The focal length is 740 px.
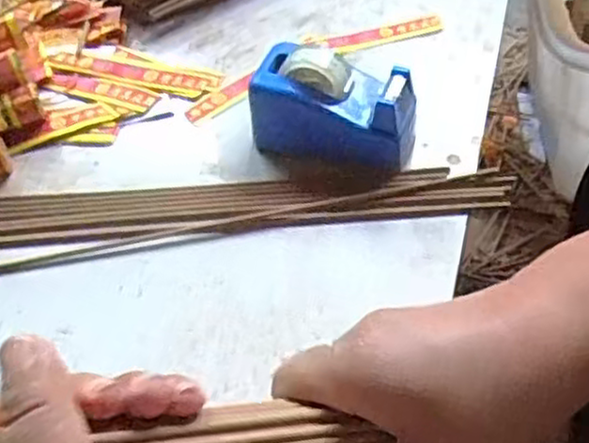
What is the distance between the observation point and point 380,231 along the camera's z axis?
438 mm

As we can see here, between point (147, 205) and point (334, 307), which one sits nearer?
point (334, 307)

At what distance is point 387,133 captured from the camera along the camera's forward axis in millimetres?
439

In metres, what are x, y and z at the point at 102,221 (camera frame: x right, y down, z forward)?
(-0.114, -0.001, 0.456)

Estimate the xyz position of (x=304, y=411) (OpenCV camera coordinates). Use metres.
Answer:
(0.004, 0.064, 0.258)

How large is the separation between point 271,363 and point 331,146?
0.455 ft

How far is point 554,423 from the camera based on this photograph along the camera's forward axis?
0.802 feet

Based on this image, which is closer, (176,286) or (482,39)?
(176,286)

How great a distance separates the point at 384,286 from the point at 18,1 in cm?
38.5

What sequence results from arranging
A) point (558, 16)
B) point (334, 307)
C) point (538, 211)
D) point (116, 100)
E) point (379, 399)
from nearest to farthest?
point (379, 399) → point (334, 307) → point (116, 100) → point (558, 16) → point (538, 211)

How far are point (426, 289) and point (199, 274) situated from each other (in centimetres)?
12.9

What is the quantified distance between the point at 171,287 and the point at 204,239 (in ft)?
0.113

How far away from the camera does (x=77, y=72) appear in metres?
0.539

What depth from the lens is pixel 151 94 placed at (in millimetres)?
521

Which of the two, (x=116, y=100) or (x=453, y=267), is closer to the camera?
(x=453, y=267)

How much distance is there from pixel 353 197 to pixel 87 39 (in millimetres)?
253

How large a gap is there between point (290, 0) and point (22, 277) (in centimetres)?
29.3

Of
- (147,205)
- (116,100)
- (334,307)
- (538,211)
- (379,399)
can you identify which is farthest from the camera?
(538,211)

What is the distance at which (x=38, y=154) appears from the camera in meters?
0.494

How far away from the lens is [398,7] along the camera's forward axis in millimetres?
566

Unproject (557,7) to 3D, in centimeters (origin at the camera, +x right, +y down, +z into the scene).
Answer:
(27.3, -22.1, 74.4)

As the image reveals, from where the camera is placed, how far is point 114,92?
52.6cm

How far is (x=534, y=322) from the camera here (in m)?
0.250
